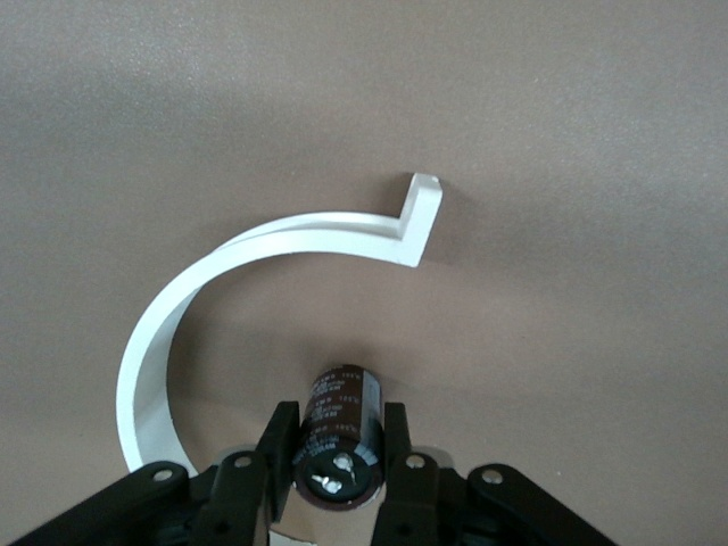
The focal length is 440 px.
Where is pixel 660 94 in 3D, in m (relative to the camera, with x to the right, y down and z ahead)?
(0.094, -0.059, 0.140)

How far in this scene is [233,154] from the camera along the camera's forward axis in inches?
5.96

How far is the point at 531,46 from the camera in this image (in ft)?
0.451

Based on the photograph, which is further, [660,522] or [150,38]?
[660,522]

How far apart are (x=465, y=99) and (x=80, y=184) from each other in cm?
13.8

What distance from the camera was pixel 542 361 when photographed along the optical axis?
0.169 metres

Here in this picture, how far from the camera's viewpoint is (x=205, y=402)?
0.180 m

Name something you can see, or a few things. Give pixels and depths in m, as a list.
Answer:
- white curved clip (221, 261): 0.137 m
- capacitor (339, 427): 0.138 m

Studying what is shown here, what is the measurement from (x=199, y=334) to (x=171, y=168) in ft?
0.207

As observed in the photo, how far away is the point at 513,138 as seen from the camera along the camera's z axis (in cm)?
14.6

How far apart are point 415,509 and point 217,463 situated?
66 mm

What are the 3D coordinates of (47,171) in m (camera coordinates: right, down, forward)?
(-0.115, -0.038, 0.156)

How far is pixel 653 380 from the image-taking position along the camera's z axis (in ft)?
0.555

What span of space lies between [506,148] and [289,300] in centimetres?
9.4

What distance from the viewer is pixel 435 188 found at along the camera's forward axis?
0.429ft

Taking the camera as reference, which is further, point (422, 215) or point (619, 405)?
point (619, 405)

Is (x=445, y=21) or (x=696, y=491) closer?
(x=445, y=21)

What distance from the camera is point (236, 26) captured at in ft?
0.458
